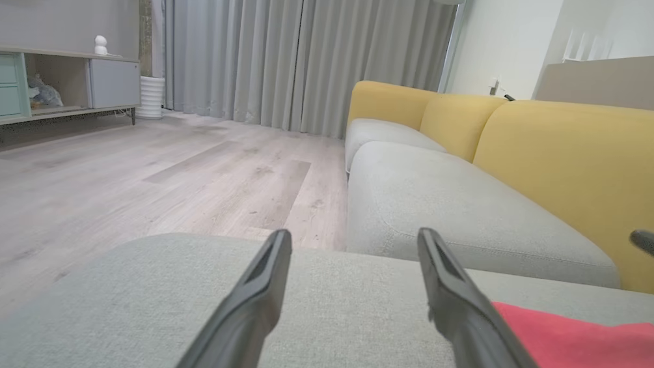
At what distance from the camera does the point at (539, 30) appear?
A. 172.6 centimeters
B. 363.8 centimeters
A
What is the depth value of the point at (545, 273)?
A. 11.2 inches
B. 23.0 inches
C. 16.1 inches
B
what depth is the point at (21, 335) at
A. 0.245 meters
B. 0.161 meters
A
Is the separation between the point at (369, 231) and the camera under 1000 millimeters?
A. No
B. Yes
B
